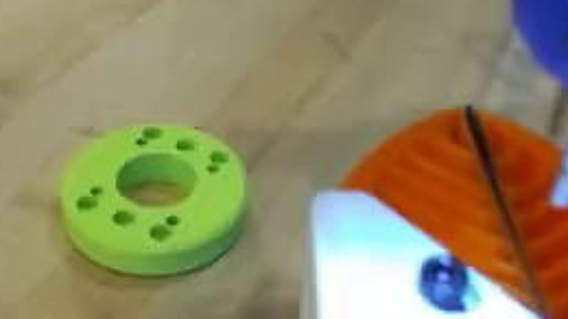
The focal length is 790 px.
Would the green disc at [154, 184] go between two walls 62 mm apart? Reply YES or NO. -> NO
